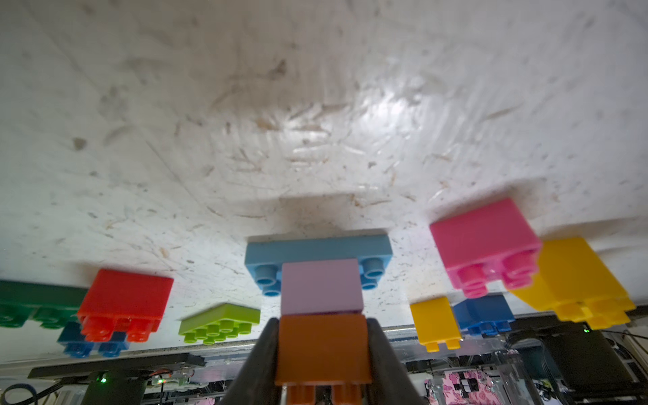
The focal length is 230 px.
Query: depth from camera for the brown brick seen at [322, 347]
Use a full sentence.
Result: The range from the camera to the brown brick seen at [322, 347] is 7.4 cm.
Query: I need the actual distance from the brown brick seen at [322, 347] to the light blue plate seen at [318, 247], not the on-screen one. Use a full sentence.
Result: From the brown brick seen at [322, 347] to the light blue plate seen at [318, 247] it is 3.5 cm.
Query: what is distance of the light blue plate seen at [318, 247] to the camera
Use a full sentence.
Result: In this image, the depth of the light blue plate seen at [318, 247] is roughly 9.6 cm.
Query: How far does the camera sit from the lilac brick seen at [322, 288]? Use a full sentence.
Result: The camera sees the lilac brick seen at [322, 288] at a depth of 8.6 cm.
